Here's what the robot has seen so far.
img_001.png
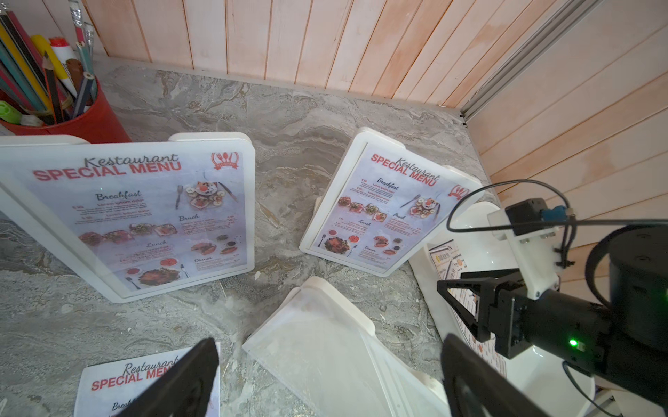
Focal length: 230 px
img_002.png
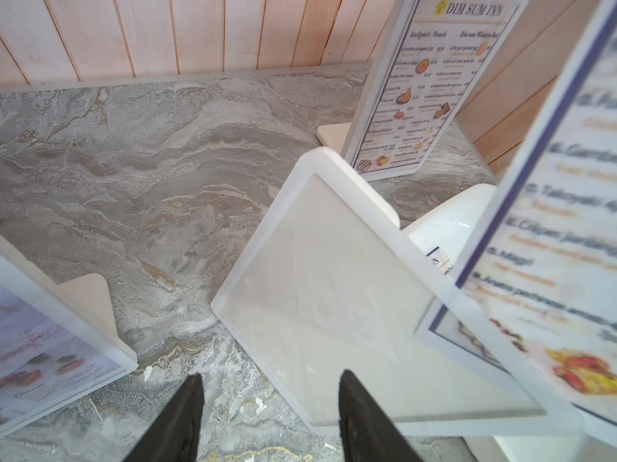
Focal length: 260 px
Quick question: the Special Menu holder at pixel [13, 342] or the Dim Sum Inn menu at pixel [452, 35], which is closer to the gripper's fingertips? The Special Menu holder.
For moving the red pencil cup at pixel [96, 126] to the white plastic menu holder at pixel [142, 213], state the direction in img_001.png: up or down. Down.
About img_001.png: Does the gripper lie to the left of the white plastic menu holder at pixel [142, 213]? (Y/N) N.
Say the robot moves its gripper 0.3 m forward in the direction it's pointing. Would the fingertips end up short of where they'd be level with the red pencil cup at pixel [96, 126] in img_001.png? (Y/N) N.
